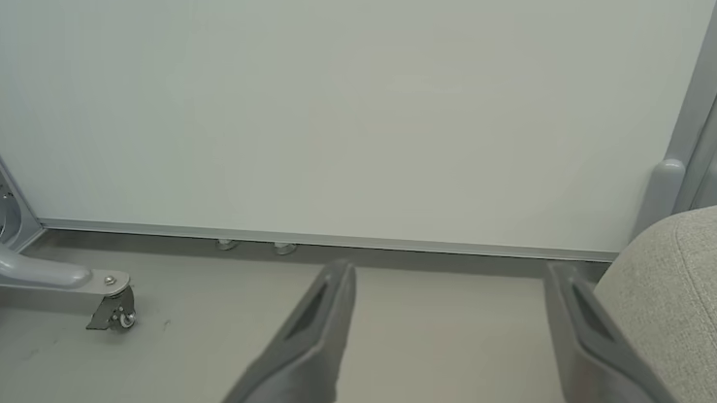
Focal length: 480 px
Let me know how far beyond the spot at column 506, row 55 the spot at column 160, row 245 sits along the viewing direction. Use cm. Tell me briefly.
35.7 centimetres more distance.

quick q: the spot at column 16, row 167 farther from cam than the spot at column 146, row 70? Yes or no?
Yes.

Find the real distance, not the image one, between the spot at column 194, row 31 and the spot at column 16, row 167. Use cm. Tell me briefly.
approx 40.0 centimetres

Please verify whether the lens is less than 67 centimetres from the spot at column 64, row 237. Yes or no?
No.

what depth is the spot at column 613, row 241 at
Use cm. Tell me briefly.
63.3 centimetres, roughly.

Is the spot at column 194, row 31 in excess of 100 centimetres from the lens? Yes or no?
No.

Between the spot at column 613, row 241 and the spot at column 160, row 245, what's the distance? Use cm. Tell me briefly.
roughly 74.9 centimetres

